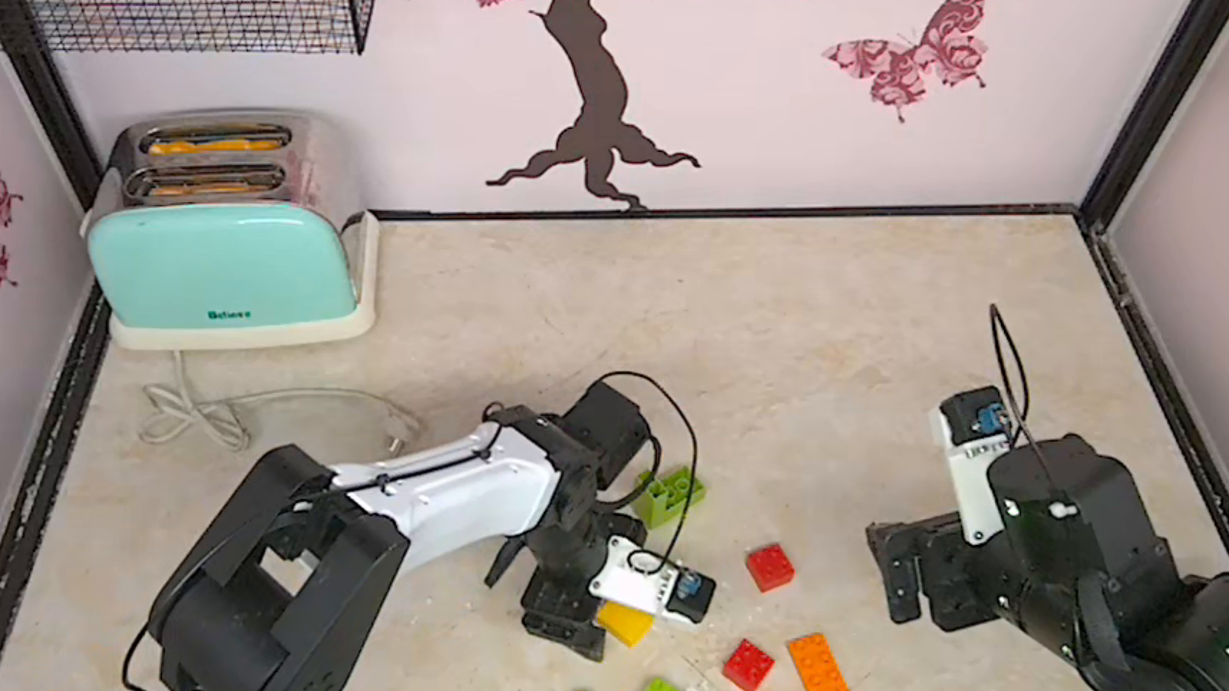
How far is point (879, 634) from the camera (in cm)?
91.2
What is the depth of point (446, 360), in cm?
111.4
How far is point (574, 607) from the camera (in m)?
0.822
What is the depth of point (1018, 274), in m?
1.187
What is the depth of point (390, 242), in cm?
121.7
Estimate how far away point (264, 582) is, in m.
0.540
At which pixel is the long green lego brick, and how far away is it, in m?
(664, 503), 0.956 m
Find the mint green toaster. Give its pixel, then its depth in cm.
(201, 215), 100.6 cm
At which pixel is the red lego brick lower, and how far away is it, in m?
(749, 667), 0.872 m
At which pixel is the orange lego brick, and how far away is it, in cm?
(826, 688), 87.4 cm
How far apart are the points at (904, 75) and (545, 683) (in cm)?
74.3
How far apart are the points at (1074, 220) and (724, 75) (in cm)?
46.7
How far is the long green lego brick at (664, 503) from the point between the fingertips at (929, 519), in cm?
26.4
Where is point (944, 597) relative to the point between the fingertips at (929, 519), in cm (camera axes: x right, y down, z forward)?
-2.7, 2.9, -10.0
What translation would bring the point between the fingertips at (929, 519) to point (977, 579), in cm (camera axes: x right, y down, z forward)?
-1.2, 1.5, -11.3
